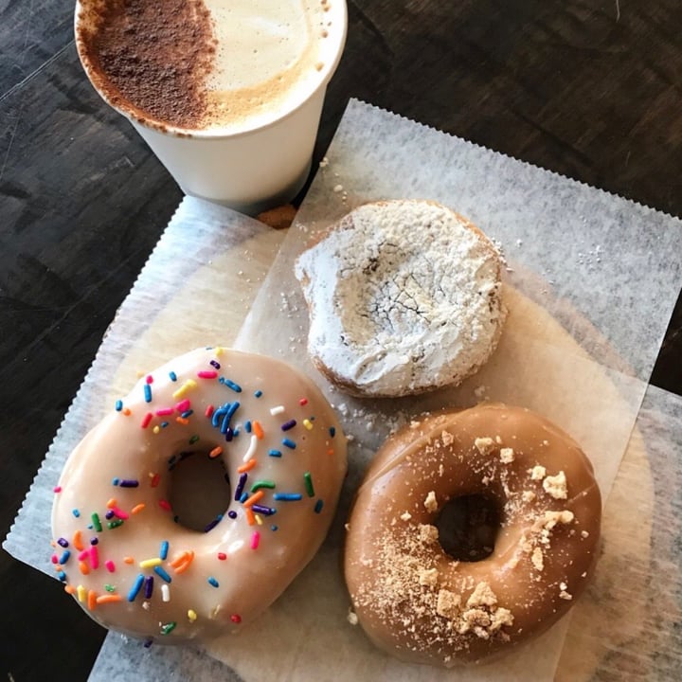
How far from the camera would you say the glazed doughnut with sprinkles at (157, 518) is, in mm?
414 millimeters

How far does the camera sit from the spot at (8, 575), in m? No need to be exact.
0.43 meters

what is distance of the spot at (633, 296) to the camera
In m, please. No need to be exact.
0.45 meters

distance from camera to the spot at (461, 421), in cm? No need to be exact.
41 centimeters

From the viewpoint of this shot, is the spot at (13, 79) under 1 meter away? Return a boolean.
True

